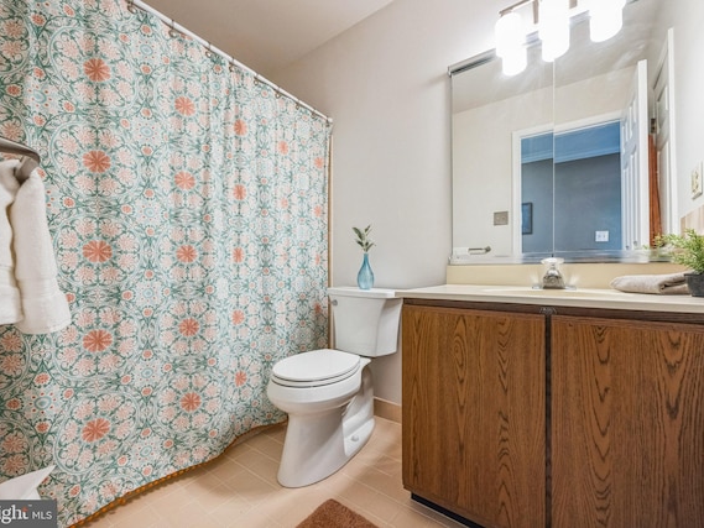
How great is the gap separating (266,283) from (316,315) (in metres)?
0.45

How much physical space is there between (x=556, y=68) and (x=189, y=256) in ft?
5.95

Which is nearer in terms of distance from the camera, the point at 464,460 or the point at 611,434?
the point at 611,434

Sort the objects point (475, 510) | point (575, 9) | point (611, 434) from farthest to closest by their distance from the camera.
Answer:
point (575, 9), point (475, 510), point (611, 434)

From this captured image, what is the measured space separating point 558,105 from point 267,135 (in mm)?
1428

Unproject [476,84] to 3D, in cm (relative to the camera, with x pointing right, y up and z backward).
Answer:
(63, 90, -151)

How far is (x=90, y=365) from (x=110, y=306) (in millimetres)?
210

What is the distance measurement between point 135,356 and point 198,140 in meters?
0.95

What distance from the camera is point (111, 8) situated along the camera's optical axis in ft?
3.78

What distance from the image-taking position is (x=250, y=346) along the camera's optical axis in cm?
164

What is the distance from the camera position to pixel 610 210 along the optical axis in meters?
1.17

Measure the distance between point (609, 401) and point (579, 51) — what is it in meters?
1.38

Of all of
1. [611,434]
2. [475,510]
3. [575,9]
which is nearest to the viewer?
[611,434]

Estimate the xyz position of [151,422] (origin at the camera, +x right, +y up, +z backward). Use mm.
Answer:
(-795, -634, -1273)

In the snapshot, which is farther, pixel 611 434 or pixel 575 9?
pixel 575 9

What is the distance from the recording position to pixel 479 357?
0.96m

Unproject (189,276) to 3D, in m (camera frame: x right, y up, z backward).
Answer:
(-0.71, -0.06, -1.40)

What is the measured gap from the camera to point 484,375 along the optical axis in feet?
3.10

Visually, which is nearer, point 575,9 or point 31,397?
point 31,397

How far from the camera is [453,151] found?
1.58 m

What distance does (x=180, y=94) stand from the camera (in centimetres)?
137

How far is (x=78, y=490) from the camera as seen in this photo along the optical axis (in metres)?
1.09

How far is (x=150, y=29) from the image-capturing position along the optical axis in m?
1.25
